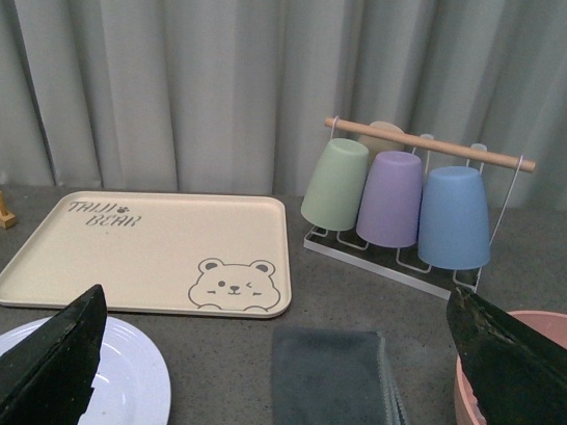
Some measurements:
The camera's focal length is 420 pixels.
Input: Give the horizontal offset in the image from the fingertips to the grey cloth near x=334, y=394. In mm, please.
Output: 88 millimeters right
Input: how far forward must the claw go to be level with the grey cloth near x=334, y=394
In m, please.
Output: 0.177 meters
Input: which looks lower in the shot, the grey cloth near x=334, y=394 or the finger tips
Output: the grey cloth near x=334, y=394
